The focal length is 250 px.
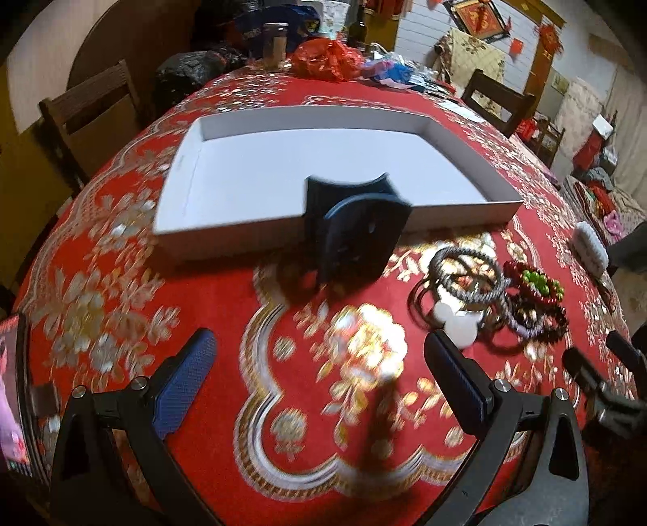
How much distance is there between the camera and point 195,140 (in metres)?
0.235

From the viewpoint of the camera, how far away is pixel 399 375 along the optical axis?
12.4cm

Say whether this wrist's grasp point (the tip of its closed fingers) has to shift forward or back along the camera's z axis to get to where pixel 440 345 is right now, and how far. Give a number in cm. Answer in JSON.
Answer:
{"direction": "back", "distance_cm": 3.5}

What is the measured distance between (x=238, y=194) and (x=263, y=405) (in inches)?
6.62

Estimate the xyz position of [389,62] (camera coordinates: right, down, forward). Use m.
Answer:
(0.194, -0.565, 0.501)

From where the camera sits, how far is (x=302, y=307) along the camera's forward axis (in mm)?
146

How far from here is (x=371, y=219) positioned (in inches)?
4.86

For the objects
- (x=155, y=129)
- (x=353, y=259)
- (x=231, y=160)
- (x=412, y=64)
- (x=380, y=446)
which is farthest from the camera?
(x=412, y=64)

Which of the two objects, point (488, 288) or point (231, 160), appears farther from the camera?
point (231, 160)

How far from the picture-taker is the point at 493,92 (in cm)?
59.3

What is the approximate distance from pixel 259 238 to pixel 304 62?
0.661 metres

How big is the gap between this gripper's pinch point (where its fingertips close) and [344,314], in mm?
22

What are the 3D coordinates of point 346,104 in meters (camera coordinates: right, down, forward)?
(0.051, -0.303, 0.395)

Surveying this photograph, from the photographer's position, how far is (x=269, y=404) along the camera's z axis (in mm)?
111

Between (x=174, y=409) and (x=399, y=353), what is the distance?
118mm

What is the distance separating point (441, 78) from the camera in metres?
1.889

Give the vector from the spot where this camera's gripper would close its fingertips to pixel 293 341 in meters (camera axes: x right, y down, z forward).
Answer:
(-0.014, 0.007, 0.003)

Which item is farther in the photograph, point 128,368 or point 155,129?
point 155,129

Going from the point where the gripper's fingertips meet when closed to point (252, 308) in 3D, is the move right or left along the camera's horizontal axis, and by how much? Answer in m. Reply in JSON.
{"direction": "left", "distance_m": 0.039}

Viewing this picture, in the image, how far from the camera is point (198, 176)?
0.717ft

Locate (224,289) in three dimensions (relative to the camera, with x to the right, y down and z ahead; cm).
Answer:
(-6.0, 1.5, 14.9)

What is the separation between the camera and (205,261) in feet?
0.524

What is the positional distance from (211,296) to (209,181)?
12.7 centimetres

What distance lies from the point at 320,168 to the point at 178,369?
8.44 inches

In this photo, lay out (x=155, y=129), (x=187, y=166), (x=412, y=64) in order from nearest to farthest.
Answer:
1. (x=187, y=166)
2. (x=155, y=129)
3. (x=412, y=64)

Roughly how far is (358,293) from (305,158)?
0.539 ft

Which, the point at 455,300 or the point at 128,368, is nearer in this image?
the point at 128,368
